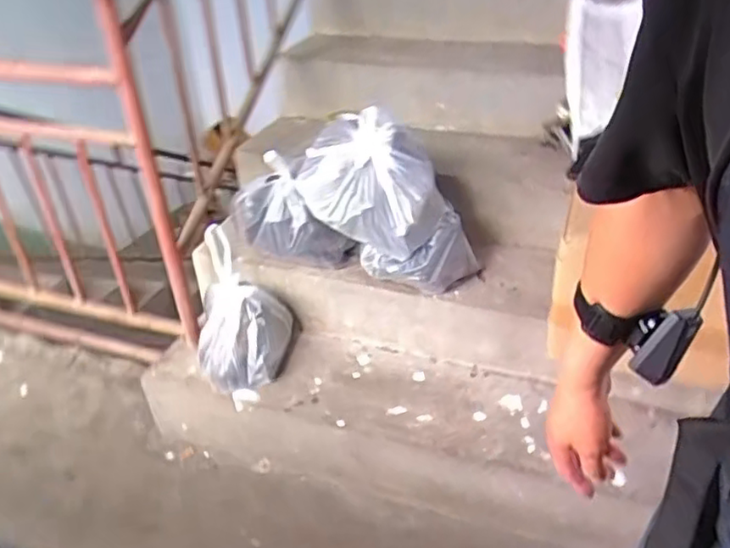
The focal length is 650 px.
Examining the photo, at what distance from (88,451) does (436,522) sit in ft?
2.885

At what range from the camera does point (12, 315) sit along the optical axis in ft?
6.459

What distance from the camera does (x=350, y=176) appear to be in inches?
56.55

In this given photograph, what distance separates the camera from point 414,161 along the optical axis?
1382 millimetres

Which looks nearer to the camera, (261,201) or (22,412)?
(261,201)

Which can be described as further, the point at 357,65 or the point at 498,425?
the point at 357,65

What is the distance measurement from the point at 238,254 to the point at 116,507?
0.645m

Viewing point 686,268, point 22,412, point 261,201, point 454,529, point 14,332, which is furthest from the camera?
point 14,332

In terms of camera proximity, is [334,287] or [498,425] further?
[334,287]

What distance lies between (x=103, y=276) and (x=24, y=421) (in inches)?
44.40

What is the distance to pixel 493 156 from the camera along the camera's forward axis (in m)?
1.641

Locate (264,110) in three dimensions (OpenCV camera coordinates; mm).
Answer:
(-320, -518, 2053)

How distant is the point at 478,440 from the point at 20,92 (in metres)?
1.719

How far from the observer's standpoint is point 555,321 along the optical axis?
120.4cm

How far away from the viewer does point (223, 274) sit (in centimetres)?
157.5

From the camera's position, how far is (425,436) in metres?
1.380

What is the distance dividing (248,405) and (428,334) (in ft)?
1.476

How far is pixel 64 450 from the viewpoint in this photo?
5.251 ft

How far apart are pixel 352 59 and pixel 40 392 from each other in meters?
1.239

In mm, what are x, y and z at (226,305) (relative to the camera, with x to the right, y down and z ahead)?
(-333, 77, 1557)

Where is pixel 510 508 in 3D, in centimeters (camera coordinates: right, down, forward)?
(29.9, 48.1, 132.6)

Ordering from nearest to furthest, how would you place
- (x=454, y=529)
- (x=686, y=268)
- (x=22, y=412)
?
(x=686, y=268) → (x=454, y=529) → (x=22, y=412)

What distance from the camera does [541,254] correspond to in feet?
5.054
